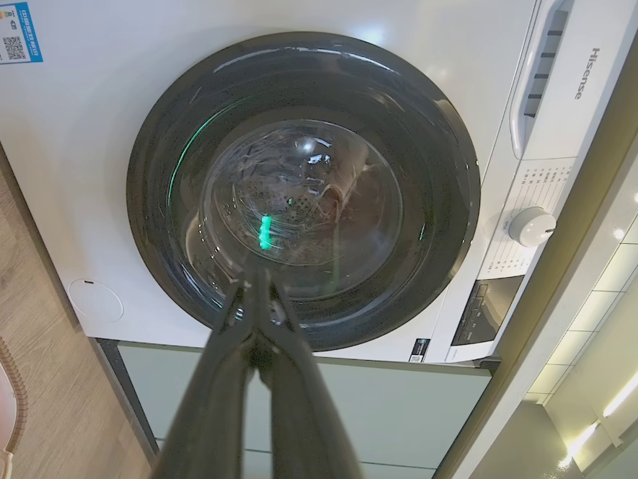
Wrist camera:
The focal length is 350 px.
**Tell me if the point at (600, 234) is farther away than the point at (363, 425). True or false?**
False

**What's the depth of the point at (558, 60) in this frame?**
41.9 centimeters

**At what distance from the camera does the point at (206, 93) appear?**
40.1 centimeters

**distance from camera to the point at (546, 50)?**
40.8 centimeters

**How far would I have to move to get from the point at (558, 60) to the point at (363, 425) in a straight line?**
80.7 centimeters

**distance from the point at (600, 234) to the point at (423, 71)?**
37.3 centimeters

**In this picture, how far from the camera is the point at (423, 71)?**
40.9 centimeters

